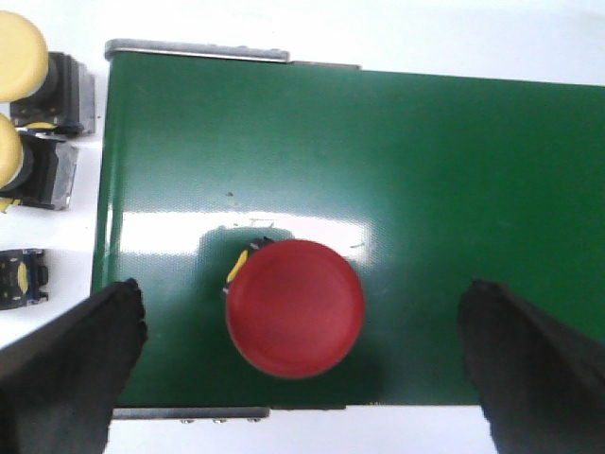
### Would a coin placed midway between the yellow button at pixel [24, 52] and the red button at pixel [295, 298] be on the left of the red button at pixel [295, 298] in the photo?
yes

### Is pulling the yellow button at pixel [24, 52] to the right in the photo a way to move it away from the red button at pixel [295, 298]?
no

